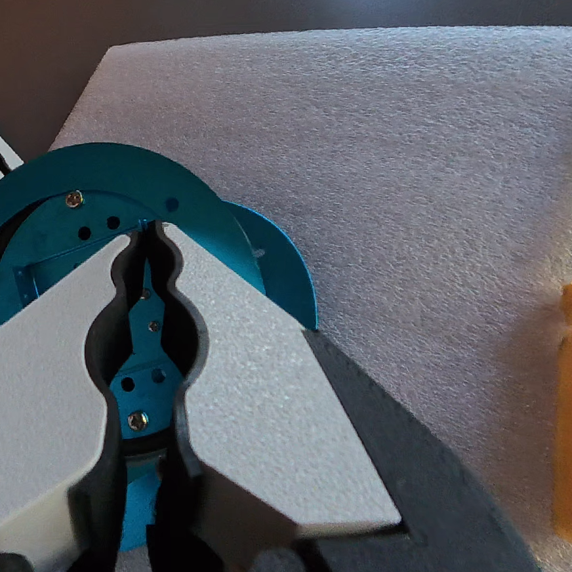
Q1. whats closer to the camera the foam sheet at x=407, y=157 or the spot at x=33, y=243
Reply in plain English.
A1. Of the two, the foam sheet at x=407, y=157 and the spot at x=33, y=243, the one nearest the camera is the spot at x=33, y=243.

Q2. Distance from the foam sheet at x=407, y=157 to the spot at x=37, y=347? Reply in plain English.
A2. A string stretched from the spot at x=37, y=347 to the foam sheet at x=407, y=157 would measure 160 millimeters.

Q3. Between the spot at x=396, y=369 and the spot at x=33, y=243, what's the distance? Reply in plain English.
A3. The spot at x=396, y=369 and the spot at x=33, y=243 are 116 millimeters apart.

